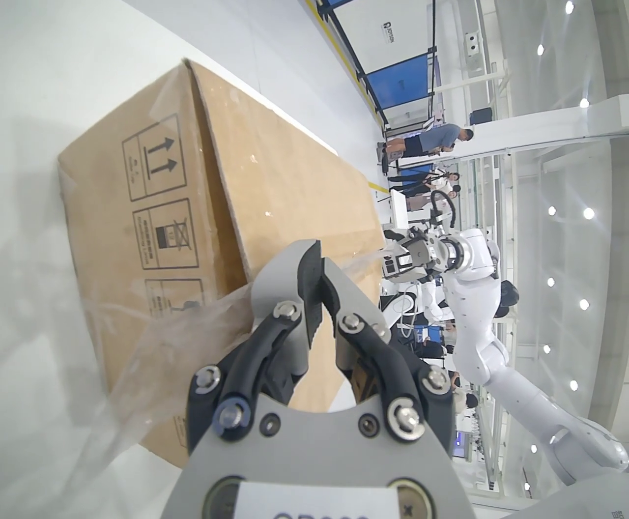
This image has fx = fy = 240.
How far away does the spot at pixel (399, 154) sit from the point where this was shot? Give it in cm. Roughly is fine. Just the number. 431
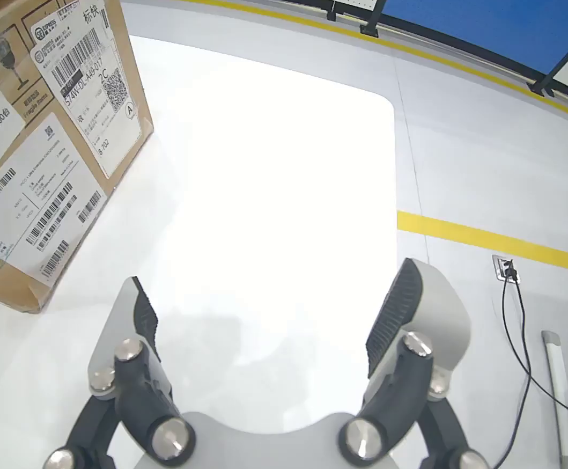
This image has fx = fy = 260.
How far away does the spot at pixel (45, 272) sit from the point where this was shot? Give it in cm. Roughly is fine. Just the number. 20
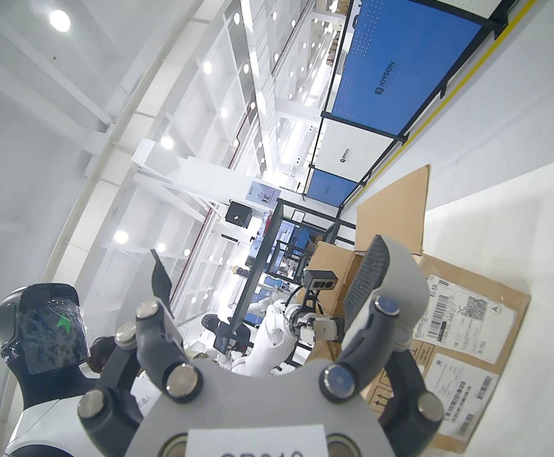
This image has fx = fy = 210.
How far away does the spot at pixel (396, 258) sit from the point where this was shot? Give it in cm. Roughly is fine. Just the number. 8
